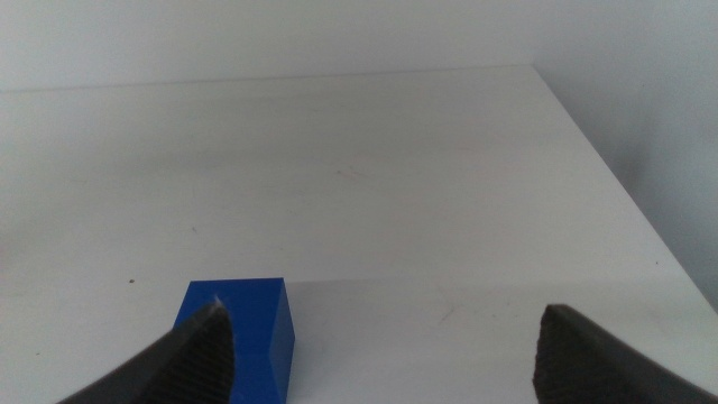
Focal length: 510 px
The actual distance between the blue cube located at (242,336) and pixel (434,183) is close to two hundred thirty-eight millimetres.
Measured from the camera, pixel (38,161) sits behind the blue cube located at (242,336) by two hundred forty-five millimetres.
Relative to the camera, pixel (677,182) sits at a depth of five hundred sixty-five millimetres.
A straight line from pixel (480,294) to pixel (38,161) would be four hundred thirty-four millimetres long.
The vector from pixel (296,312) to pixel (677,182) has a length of four hundred sixty-six millimetres.
